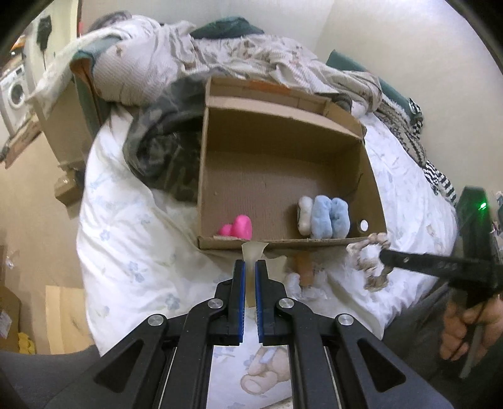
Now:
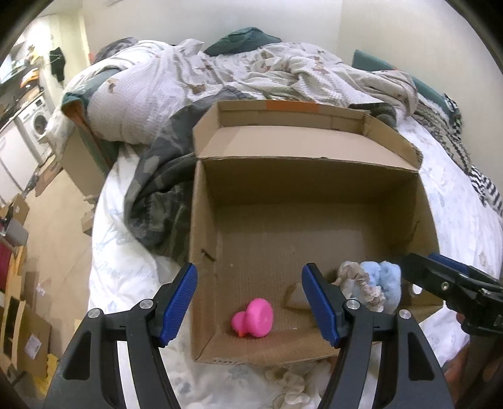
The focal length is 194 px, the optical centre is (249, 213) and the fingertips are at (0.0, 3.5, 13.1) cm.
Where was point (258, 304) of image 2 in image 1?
[244, 218]
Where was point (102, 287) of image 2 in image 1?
[95, 219]
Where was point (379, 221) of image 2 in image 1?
[331, 177]
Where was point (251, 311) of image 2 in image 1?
[238, 222]
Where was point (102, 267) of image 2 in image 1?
[96, 201]
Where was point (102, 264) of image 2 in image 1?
[96, 199]
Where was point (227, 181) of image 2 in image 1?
[221, 127]
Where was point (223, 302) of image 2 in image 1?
[209, 219]
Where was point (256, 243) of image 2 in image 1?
[236, 179]
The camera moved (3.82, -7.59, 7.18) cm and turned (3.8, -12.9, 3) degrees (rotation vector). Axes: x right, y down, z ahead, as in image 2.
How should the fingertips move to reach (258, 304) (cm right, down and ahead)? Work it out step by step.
In image 1: (244, 218)
Lens distortion: too large to triangulate
Depth ≈ 19.2 cm
Right of the camera ≈ 1.0 cm
Down from the camera ≈ 9.7 cm
Offset = (right, down, depth) - fingertips = (1.0, 9.7, 19.2) - (0.0, 3.5, 13.1) = (1.0, 6.2, 6.1) cm
Between the fingers? no
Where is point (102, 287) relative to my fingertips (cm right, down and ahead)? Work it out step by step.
In image 1: (95, 219)
Lens distortion: too large to triangulate
Depth ≈ 22.0 cm
Right of the camera ≈ -22.9 cm
Down from the camera ≈ 11.3 cm
Offset = (right, down, depth) - fingertips = (-22.9, 11.3, 22.0) - (0.0, 3.5, 13.1) = (-22.9, 7.8, 8.9) cm
Between the fingers? no
